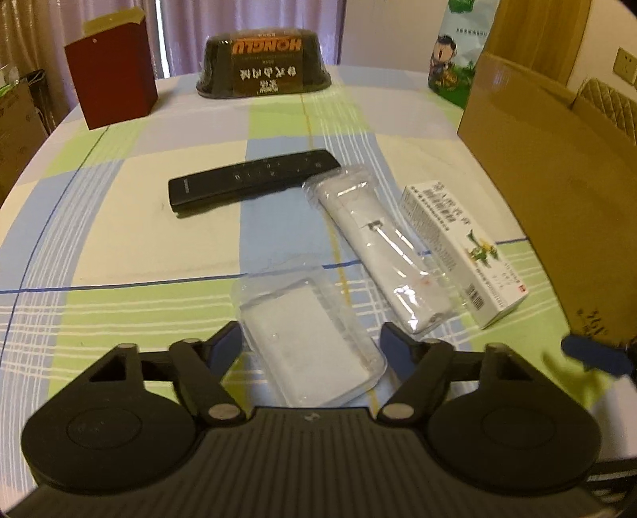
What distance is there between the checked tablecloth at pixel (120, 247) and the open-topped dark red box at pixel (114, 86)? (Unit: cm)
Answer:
Around 26.3 cm
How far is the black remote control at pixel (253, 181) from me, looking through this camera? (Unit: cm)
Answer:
Around 23.8 cm
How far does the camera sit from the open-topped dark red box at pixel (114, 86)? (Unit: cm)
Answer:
Around 28.7 cm
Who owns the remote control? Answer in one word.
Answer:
Unknown
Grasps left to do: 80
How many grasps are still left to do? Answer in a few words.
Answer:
80 grasps
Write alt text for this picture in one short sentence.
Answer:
A black gripper reaches over a table scattered with household items and packages.
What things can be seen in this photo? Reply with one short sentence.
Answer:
There is a remote, a dark red box, a dark plastic food container, a white carton, clear-wrapped white items, a cardboard box and a black gripper on a checked tablecloth.
